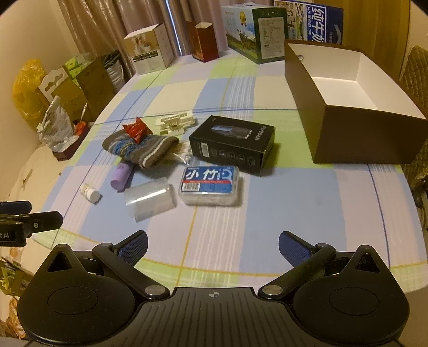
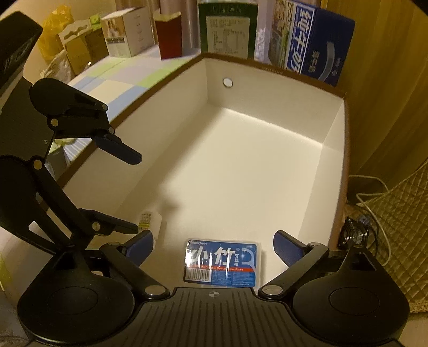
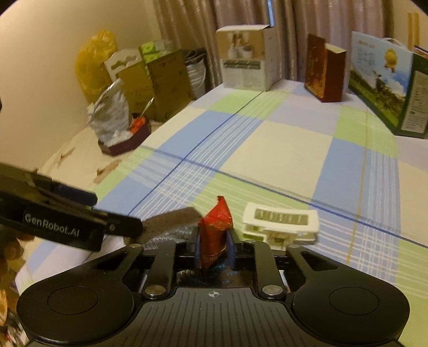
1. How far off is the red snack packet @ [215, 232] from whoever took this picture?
13.6 cm
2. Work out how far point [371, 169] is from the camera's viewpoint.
25.3 cm
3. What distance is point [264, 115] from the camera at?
40.2 cm
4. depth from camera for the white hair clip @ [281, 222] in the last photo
20.2 cm
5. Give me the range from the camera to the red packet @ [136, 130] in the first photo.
34.9 cm
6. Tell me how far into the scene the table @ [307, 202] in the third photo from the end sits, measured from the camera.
27.0 cm
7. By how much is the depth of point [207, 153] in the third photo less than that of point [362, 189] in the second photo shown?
27.8 cm
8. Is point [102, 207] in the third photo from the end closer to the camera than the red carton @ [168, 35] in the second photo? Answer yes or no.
Yes
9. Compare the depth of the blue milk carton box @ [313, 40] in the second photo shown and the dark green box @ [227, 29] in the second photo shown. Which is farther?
The dark green box
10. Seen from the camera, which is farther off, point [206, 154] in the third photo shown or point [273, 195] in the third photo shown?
Point [206, 154] in the third photo shown
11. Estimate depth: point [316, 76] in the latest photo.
39.8 cm
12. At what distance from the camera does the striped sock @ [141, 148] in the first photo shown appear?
33.3 cm
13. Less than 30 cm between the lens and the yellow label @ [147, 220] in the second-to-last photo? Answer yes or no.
Yes
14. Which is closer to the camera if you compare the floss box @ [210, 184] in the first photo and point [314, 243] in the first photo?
Point [314, 243] in the first photo
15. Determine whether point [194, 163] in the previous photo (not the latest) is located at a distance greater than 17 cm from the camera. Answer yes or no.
Yes
